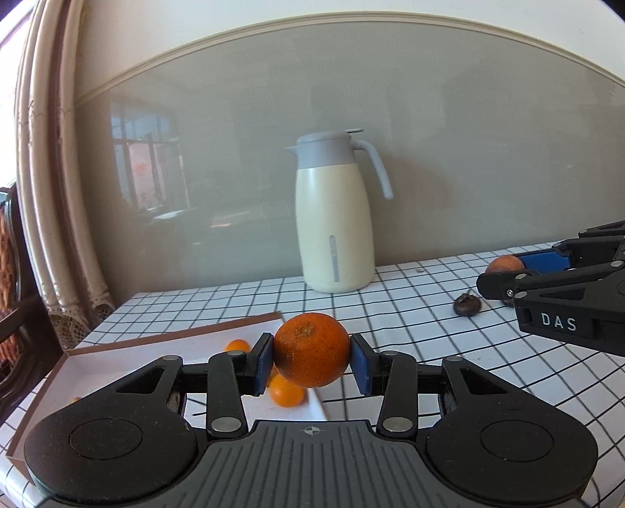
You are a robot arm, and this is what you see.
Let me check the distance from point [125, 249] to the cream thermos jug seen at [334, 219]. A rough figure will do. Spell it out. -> Fifty-three centimetres
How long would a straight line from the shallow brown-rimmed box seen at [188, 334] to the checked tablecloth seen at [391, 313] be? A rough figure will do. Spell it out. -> Twenty-nine centimetres
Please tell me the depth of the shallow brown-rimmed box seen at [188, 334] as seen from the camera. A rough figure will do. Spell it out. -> Thirty-five centimetres
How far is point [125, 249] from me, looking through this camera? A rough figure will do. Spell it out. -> Sixty-two centimetres
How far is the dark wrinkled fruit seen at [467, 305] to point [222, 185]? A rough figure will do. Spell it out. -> Fifty-one centimetres
